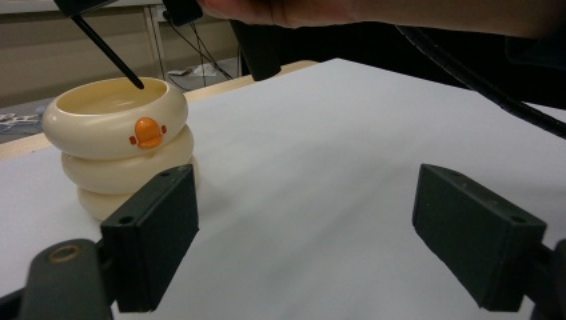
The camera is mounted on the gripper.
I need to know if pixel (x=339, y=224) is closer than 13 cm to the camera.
nope
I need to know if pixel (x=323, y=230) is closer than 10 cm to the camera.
nope
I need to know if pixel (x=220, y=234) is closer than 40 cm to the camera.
yep
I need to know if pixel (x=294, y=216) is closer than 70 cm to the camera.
yep
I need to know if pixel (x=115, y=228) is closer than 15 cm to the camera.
yep
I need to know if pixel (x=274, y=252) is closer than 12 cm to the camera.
nope
